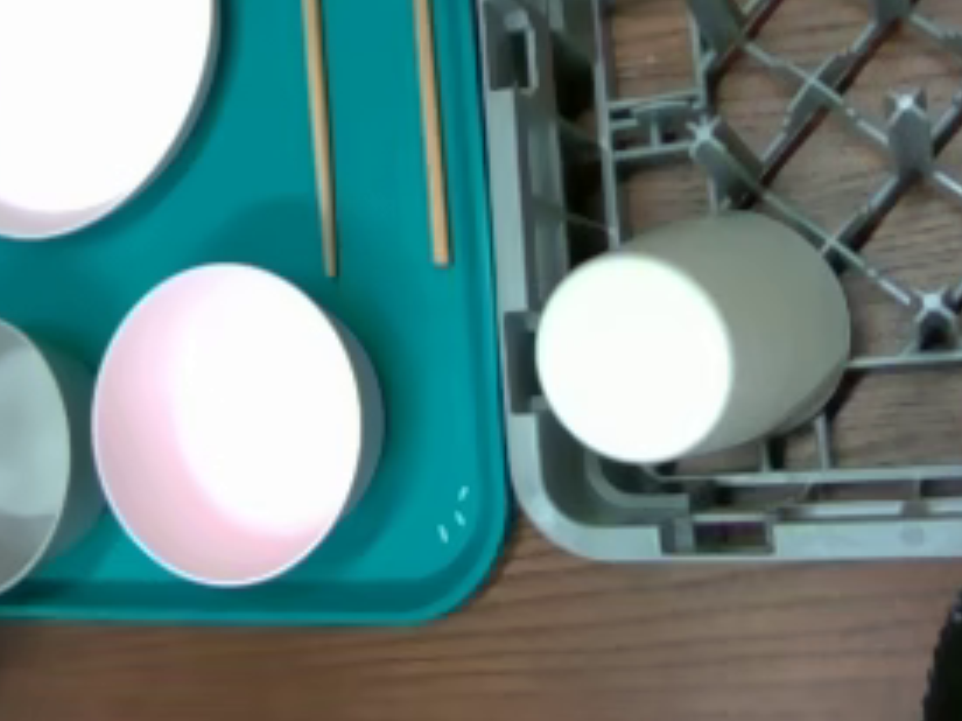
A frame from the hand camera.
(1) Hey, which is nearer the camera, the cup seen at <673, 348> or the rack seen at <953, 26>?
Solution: The closer one is the cup.
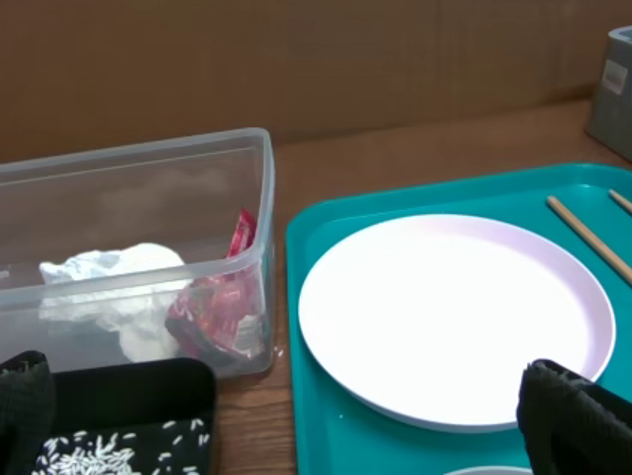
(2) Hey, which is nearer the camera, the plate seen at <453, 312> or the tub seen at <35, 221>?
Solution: The closer one is the plate.
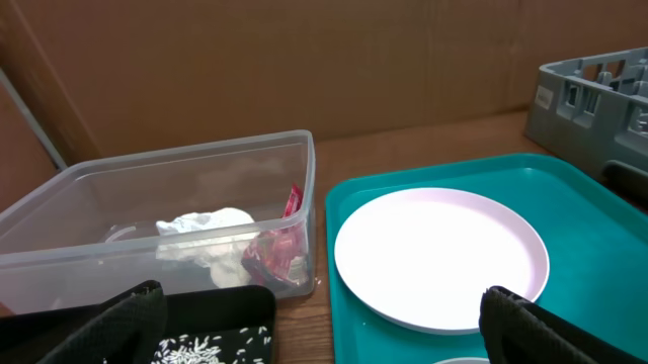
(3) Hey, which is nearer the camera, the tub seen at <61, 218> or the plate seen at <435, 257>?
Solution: The closer one is the plate.
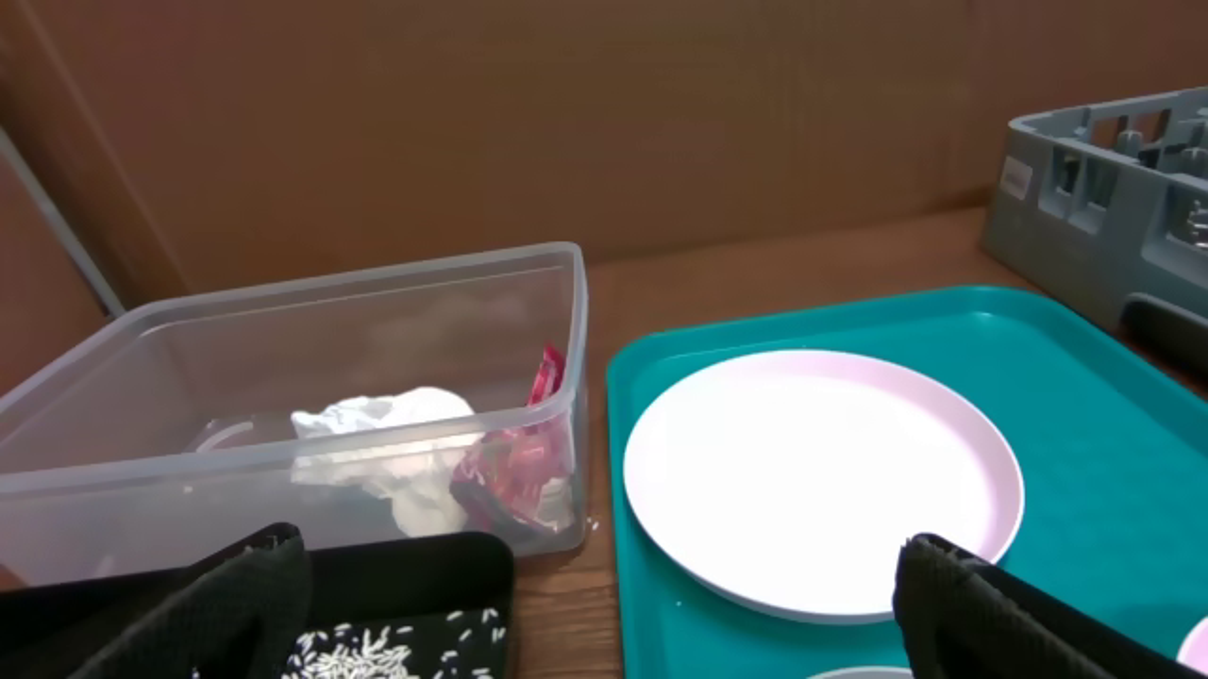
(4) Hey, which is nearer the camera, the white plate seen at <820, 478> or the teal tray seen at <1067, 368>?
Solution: The closer one is the white plate.
